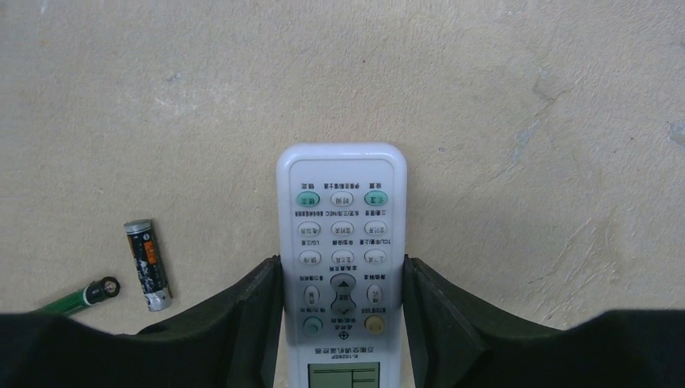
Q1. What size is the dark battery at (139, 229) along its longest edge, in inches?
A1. From one end to the other, the dark battery at (139, 229) is roughly 1.7 inches.

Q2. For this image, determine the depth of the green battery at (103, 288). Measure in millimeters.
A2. From where the picture was taken, the green battery at (103, 288) is about 157 millimeters away.

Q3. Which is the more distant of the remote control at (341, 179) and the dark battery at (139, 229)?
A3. Between the remote control at (341, 179) and the dark battery at (139, 229), the greater distance from the camera belongs to the dark battery.

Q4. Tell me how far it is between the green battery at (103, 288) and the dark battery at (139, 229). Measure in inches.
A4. Going straight from the green battery at (103, 288) to the dark battery at (139, 229) covers 1.4 inches.

